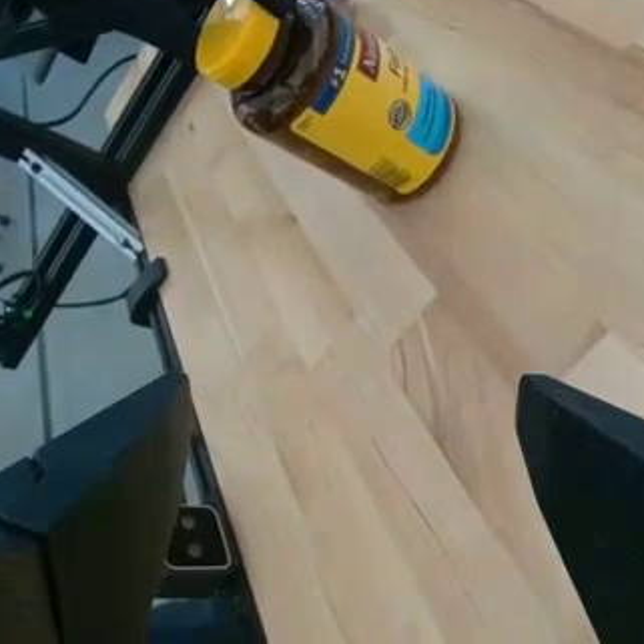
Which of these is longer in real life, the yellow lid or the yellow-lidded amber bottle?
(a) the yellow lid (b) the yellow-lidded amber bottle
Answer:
(b) the yellow-lidded amber bottle
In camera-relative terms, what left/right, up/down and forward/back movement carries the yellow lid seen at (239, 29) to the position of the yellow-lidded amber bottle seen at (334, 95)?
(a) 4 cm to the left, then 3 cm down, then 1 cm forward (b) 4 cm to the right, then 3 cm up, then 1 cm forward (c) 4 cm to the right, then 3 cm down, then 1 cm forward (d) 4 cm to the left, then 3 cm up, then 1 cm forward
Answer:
(c) 4 cm to the right, then 3 cm down, then 1 cm forward
